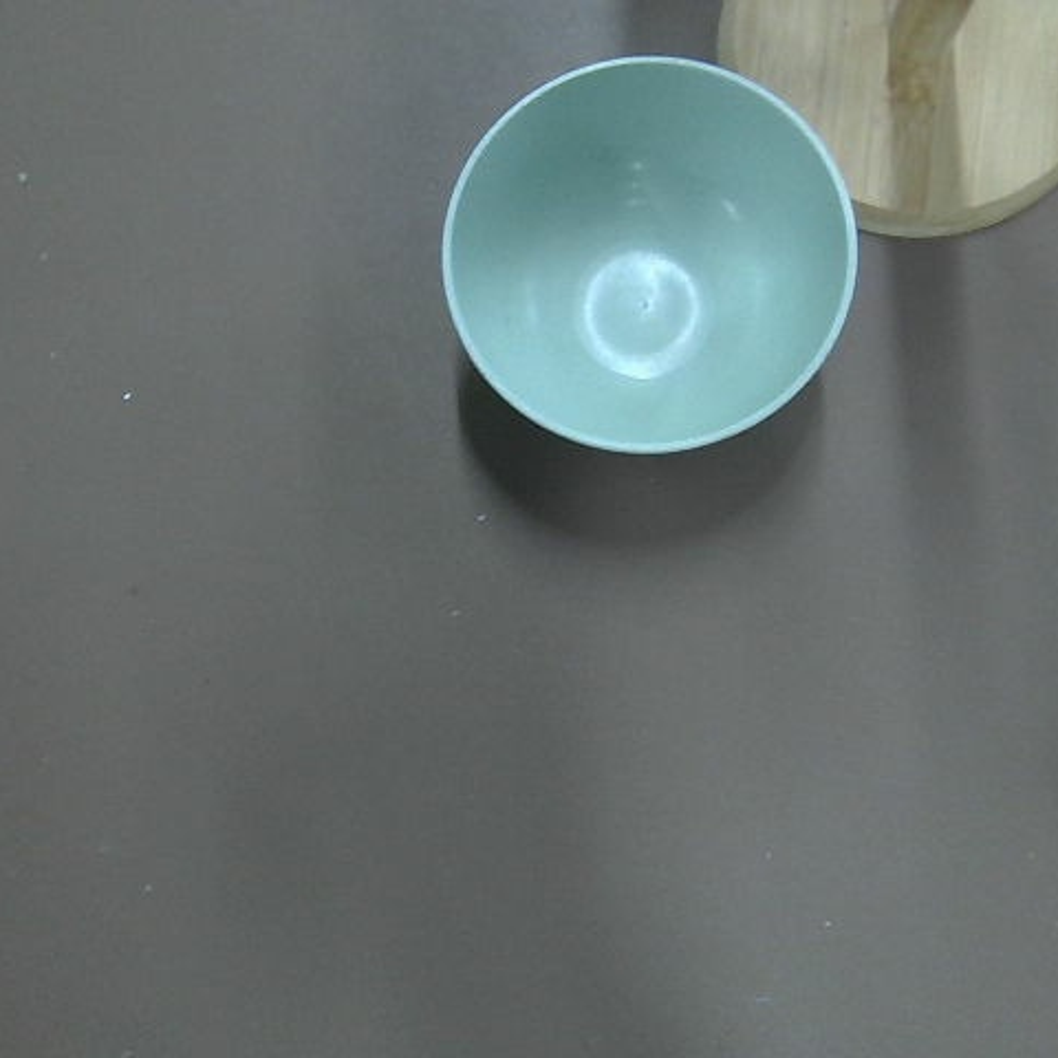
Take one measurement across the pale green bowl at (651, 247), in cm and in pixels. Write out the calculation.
Physical span ≈ 13.4 cm
Edge pixels: (444, 254), (856, 254)
Span in pixels = 856 − 444 = 412 px
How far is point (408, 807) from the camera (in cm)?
36.6
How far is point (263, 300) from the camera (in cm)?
39.3
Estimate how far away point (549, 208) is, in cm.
37.0
